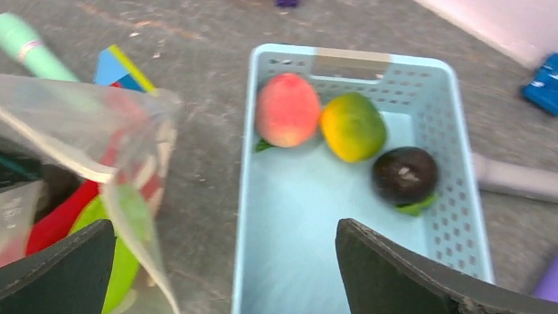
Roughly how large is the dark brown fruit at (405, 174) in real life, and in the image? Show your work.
True span ≈ 5.8 cm
Endpoints: (405, 147), (405, 204)
Apparent span = 204 - 147 = 57 px
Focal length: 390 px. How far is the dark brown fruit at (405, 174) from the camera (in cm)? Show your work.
Distance = focal length × true span / apparent span = 390 × 5.8 / 57 = 39.7 cm
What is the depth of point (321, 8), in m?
0.541
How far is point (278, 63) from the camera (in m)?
0.415
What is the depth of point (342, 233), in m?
0.140
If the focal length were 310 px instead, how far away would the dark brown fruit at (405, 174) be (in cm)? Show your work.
Distance = focal length × true span / apparent span = 310 × 5.8 / 57 = 31.5 cm
